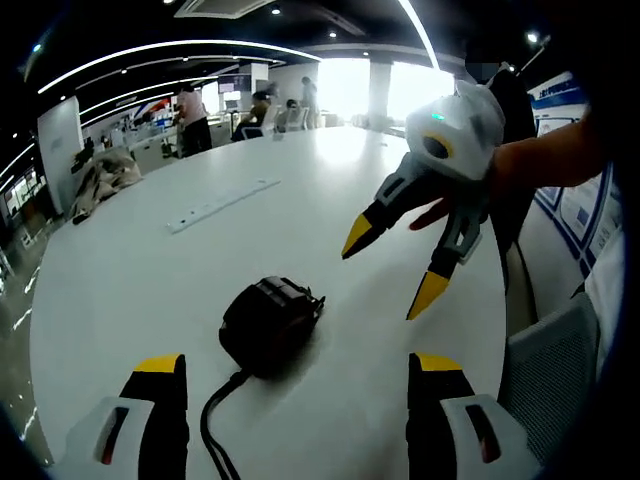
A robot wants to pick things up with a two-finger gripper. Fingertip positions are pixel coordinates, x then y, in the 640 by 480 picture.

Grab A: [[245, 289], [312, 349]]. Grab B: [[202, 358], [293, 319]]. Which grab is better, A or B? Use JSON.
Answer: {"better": "A", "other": "finger_hits_object"}

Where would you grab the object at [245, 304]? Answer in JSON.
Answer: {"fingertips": [[208, 327], [303, 347]]}

